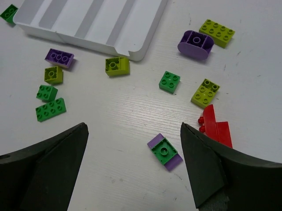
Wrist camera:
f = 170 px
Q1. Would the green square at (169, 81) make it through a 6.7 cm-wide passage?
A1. yes

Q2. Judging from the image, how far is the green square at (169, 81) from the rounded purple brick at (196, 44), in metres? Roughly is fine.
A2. Best guess: 0.09 m.

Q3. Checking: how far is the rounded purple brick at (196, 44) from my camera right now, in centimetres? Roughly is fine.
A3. Around 33 cm.

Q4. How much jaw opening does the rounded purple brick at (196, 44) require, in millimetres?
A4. Looks like 61 mm.

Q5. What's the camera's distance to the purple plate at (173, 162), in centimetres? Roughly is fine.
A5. I'd estimate 29 cm.

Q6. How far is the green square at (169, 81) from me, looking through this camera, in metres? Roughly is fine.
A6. Its depth is about 0.33 m.

